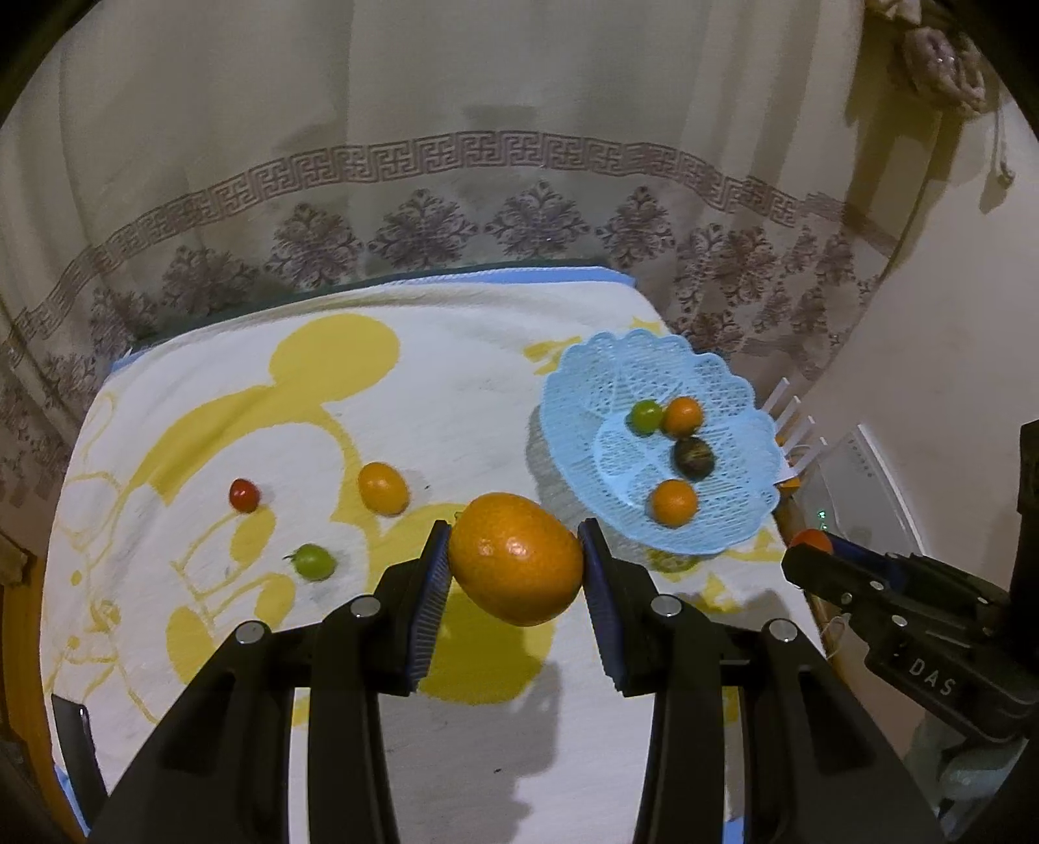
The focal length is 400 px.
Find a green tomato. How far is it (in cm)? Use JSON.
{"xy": [312, 563], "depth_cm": 25.3}
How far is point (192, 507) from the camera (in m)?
0.275
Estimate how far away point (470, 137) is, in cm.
37.7
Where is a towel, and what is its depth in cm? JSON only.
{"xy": [455, 363], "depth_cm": 39.3}
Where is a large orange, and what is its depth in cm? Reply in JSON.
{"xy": [515, 565], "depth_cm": 9.7}
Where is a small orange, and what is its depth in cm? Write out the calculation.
Pixel: (384, 489)
Edge pixels: (374, 461), (392, 516)
Size in the image = √((392 - 374)² + (516 - 461)²) = 58 px
Actual size ≈ 4.4 cm
Distance from the camera = focal length × actual size / size in the image = 400 × 4.4 / 58 = 30.3 cm
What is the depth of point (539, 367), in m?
0.385
